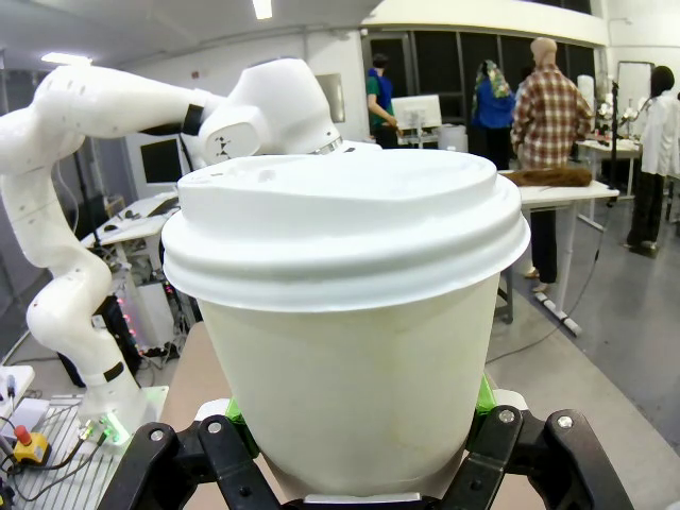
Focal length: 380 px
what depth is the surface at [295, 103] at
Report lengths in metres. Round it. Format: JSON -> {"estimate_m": 0.4}
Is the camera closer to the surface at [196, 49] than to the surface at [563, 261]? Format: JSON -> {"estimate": false}
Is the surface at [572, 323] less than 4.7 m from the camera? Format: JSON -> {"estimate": true}
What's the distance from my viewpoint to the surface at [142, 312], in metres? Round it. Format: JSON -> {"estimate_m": 2.3}
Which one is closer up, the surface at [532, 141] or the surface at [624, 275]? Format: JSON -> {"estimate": "surface at [532, 141]"}
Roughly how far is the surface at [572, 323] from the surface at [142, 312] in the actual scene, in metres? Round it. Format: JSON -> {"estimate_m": 2.7}
